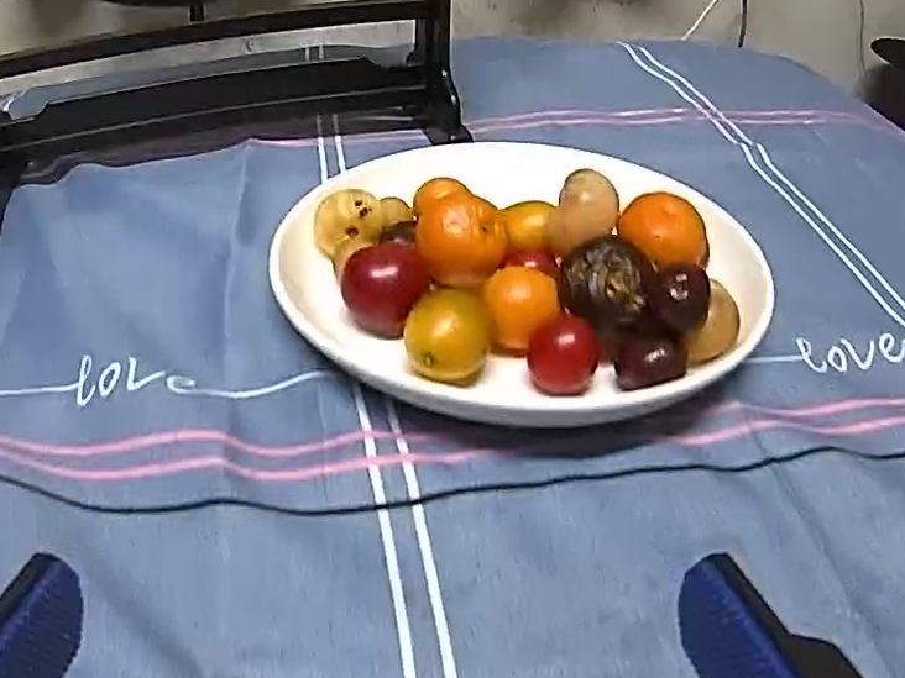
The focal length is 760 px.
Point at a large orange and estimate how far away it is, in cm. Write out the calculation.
Pixel: (463, 237)
Edge pixels: (416, 240), (506, 240)
Span in pixels = 506 − 416 = 90 px
Actual span ≈ 4.3 cm
Distance from the camera = focal length × actual span ÷ span in pixels = 760 × 4.3 ÷ 90 = 36.3 cm
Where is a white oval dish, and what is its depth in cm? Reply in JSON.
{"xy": [511, 171], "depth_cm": 46.7}
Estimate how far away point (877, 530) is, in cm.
25.6
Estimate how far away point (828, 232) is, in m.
0.429
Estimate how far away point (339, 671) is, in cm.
23.7
